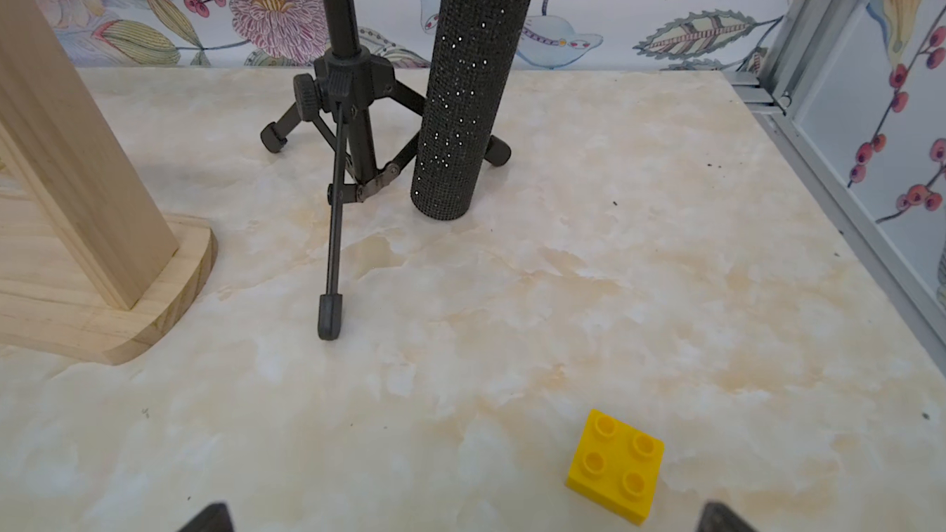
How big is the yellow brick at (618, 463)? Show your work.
True size ≈ 3.3 cm
Edge pixels: (600, 504), (635, 429)
Size in the image = sqrt((635 - 600)^2 + (504 - 429)^2) = 83 px
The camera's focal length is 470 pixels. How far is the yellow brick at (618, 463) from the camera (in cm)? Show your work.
Depth = focal length * true size / size in the image = 470 * 3.3 / 83 = 18.7 cm
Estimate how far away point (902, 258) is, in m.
0.35
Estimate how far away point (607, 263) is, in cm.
27.8
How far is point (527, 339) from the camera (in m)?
0.24
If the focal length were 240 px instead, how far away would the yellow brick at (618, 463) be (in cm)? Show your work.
Depth = focal length * true size / size in the image = 240 * 3.3 / 83 = 9.5 cm
